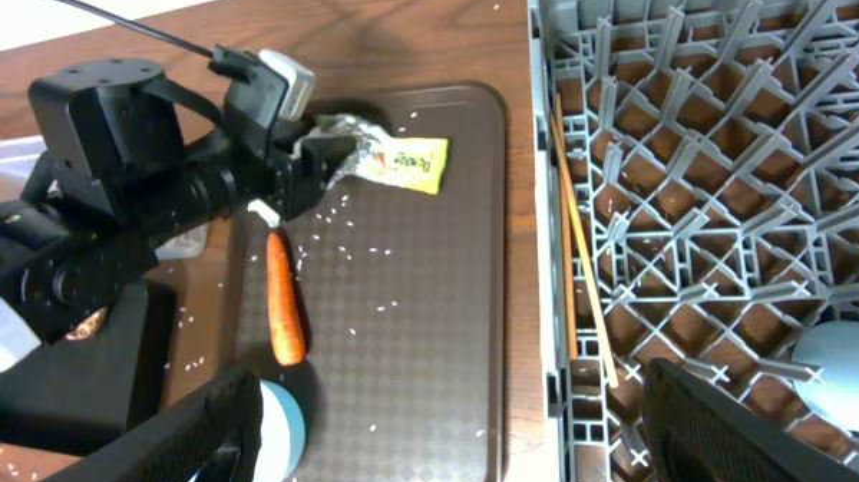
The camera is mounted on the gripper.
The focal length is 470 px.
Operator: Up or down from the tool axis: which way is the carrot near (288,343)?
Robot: down
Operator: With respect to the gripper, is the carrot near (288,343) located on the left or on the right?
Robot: left
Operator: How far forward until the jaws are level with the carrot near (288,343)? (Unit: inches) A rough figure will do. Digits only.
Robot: 11
